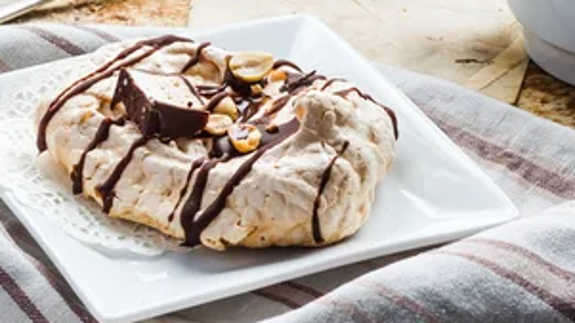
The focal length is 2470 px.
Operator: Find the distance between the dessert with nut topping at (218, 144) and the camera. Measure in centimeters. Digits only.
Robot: 65.8
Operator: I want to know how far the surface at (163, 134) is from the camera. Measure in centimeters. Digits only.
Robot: 65.6
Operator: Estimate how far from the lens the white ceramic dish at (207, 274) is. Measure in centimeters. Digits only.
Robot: 63.7
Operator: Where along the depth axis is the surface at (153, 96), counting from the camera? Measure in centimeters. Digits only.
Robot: 66.0
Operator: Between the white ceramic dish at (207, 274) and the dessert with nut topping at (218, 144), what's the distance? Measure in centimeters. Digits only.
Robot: 3.8
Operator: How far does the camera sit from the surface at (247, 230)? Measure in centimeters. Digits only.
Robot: 63.6
